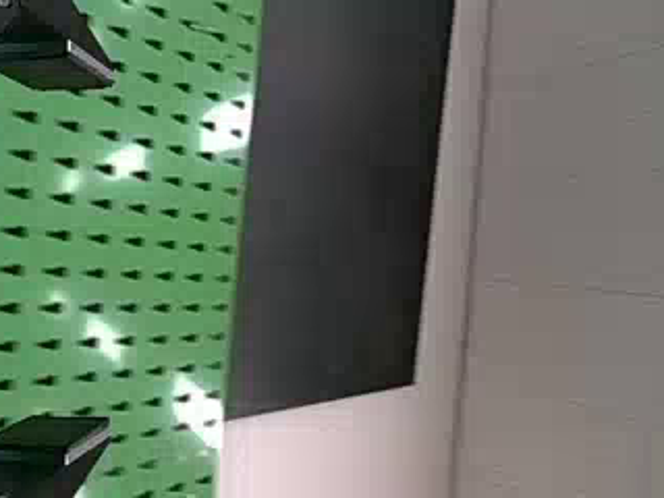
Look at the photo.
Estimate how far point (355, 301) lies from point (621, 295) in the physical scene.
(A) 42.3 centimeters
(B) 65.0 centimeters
(B)
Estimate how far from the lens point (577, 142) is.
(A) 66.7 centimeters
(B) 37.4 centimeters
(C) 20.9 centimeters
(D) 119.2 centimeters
(D)
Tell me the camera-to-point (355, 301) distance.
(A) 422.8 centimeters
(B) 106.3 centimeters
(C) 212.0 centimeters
(B)
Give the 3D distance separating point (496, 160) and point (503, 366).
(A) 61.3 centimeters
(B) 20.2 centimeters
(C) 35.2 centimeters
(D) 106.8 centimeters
(A)
